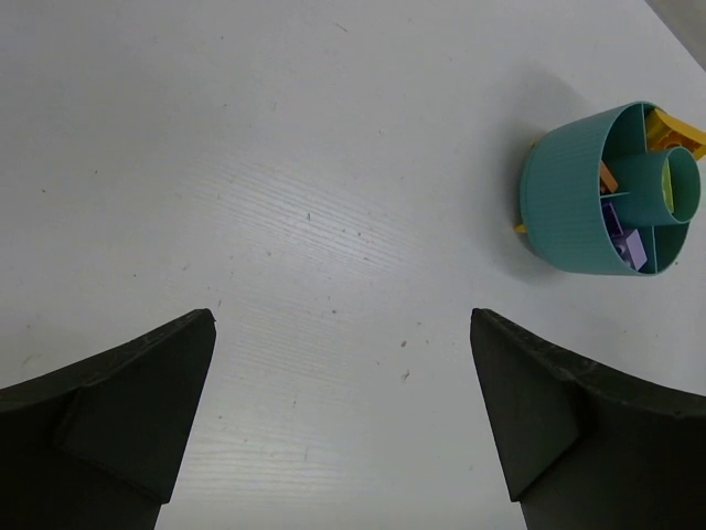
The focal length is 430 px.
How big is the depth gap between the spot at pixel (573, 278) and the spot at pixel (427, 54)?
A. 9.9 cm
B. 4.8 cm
A

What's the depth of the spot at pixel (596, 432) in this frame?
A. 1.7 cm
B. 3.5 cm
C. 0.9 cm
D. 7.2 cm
D

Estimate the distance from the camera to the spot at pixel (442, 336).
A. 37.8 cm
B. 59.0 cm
A

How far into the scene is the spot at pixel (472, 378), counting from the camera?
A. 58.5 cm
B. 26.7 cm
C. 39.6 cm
C

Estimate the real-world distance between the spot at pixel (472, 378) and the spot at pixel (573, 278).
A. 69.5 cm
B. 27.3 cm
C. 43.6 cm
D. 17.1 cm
D

